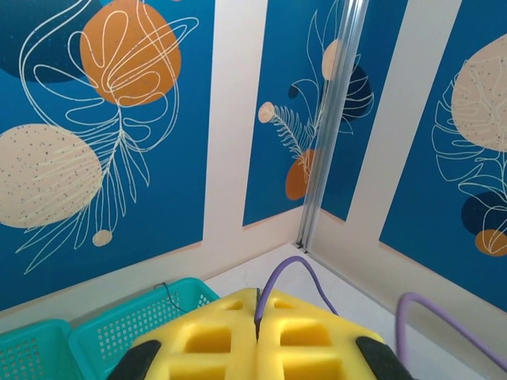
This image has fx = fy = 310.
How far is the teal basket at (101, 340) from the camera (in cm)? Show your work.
True size ~ 25.1 cm
Opposite edges: (78, 363), (195, 279)
Size in pixels = sqrt((195 - 78)**2 + (363 - 279)**2) = 144 px
Depth = focal length * true size / size in pixels = 310 * 25.1 / 144 = 54.0 cm
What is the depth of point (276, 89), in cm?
72.9
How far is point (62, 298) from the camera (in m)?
0.581
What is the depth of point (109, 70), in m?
0.484
